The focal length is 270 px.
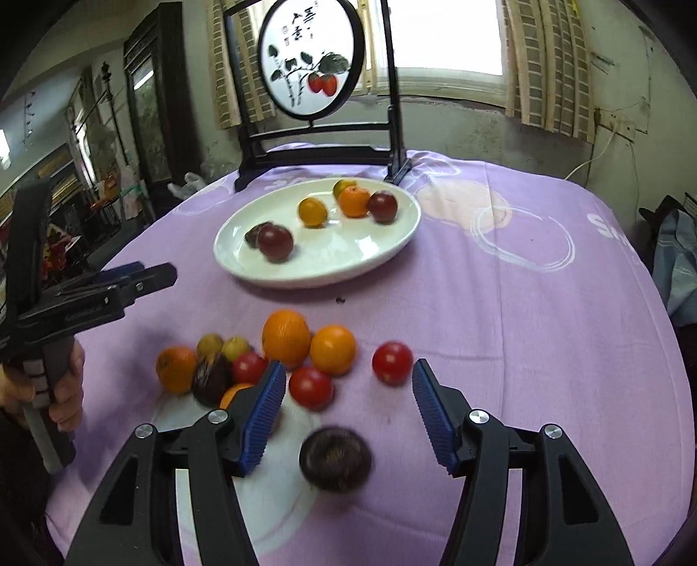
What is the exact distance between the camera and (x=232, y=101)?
0.835 meters

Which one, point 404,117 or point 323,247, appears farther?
point 404,117

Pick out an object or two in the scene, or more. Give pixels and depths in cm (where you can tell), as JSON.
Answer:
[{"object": "yellow-orange fruit", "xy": [312, 211], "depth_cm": 32.3}, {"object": "dark red tomato", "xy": [275, 242], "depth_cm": 27.4}, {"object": "dark fruit", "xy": [334, 459], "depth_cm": 12.6}, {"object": "white plate", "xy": [348, 265]}, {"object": "round painted screen", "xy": [310, 61]}]

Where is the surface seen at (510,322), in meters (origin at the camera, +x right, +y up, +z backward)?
(0.141, -0.023, -0.205)

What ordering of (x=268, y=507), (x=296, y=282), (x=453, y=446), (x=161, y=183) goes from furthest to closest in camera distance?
(x=161, y=183) → (x=296, y=282) → (x=268, y=507) → (x=453, y=446)

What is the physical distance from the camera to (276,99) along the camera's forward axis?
0.450m

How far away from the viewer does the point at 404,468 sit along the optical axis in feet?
0.458

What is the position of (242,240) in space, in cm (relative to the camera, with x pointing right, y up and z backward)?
(-14.3, 7.6, -33.6)

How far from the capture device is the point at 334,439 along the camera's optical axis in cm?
13.2

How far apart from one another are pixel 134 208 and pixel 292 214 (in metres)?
1.793

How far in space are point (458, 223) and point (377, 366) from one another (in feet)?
0.767

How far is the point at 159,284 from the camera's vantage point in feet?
0.515

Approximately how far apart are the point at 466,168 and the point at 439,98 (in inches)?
23.50

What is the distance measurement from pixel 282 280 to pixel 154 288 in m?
0.107

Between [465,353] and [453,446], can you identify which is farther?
[465,353]

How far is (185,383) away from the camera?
0.590ft

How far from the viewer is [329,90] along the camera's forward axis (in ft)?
1.179

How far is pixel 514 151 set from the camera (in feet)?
2.533
